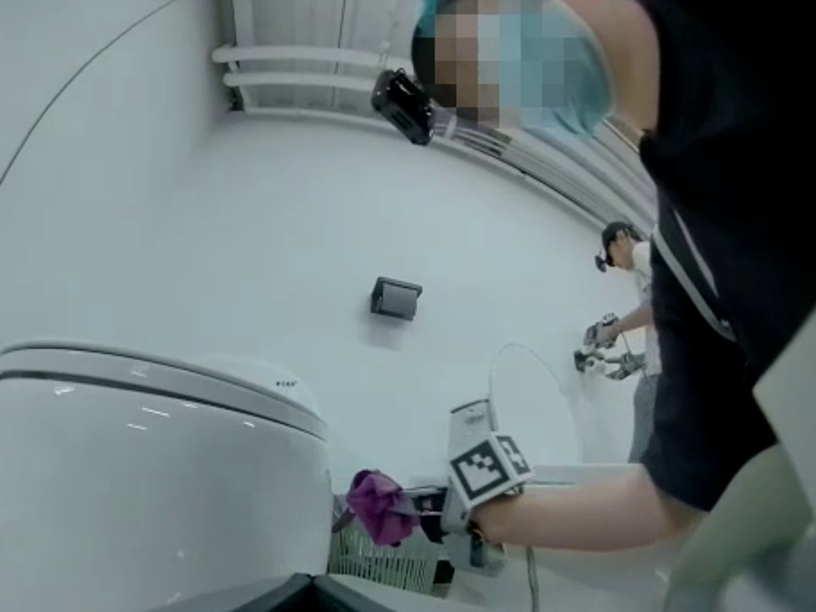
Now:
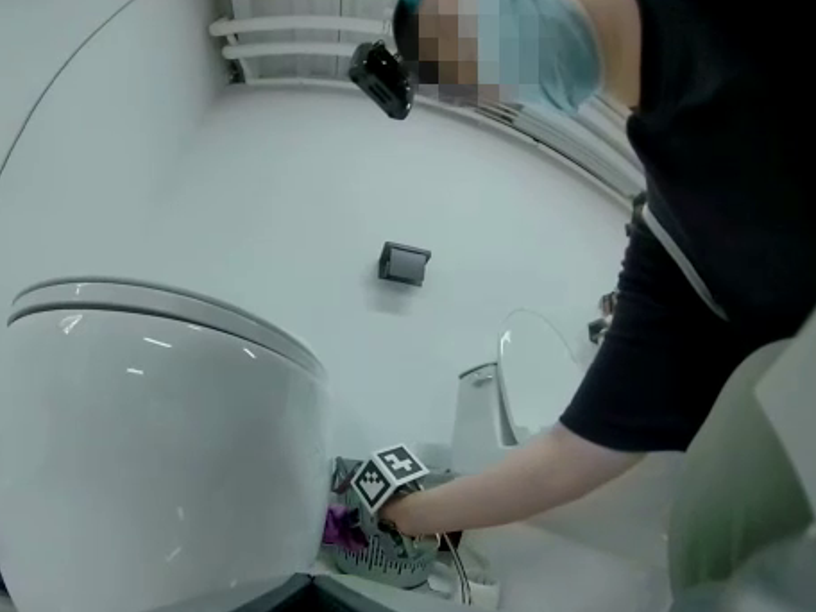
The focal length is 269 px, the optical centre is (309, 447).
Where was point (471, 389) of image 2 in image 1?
[463, 425]
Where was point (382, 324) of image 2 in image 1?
[374, 359]
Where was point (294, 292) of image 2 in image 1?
[287, 326]
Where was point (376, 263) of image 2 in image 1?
[368, 298]
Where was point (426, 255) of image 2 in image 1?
[418, 290]
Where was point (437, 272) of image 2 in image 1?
[428, 307]
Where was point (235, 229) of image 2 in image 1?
[230, 261]
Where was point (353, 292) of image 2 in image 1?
[344, 327]
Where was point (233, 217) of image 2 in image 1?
[228, 248]
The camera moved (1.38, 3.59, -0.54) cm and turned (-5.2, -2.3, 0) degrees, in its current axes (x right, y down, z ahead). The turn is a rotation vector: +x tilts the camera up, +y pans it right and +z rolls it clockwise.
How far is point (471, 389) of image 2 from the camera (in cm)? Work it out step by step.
In image 1: (463, 425)
Lens distortion: too large to triangulate
Estimated depth: about 66.3 cm
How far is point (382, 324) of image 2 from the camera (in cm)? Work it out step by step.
In image 1: (374, 359)
Lens distortion: small
With the camera's turn undone = (374, 359) rotated by (5.2, 2.3, 0) degrees = (388, 330)
Disparity in x = 388 - 382 = 6 px, too small to triangulate
Estimated depth: about 91.8 cm
